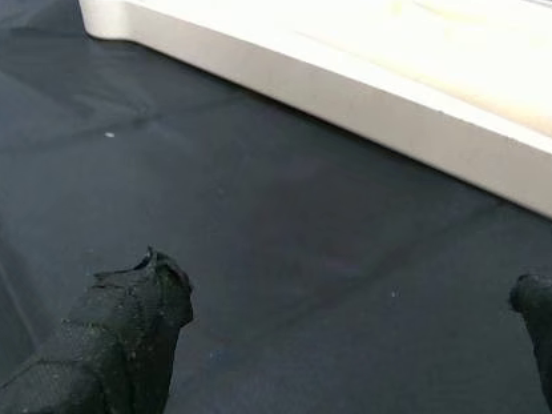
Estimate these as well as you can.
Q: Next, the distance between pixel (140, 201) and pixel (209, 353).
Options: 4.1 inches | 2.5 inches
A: 4.1 inches
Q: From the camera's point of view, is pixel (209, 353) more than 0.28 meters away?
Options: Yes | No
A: No
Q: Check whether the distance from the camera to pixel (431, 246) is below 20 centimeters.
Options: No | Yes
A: No
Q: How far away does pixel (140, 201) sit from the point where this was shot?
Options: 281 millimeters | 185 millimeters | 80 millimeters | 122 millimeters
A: 281 millimeters
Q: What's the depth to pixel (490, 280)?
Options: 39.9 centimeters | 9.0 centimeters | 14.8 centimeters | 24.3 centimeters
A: 24.3 centimeters
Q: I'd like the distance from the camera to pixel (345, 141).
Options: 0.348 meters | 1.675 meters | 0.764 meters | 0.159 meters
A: 0.348 meters
